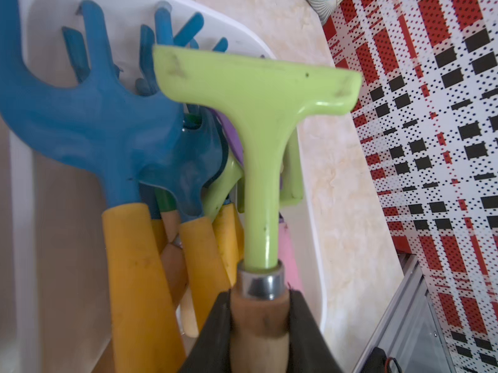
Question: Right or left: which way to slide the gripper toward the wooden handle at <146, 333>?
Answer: Left

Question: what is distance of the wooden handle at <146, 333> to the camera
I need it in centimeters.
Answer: 7.8 cm

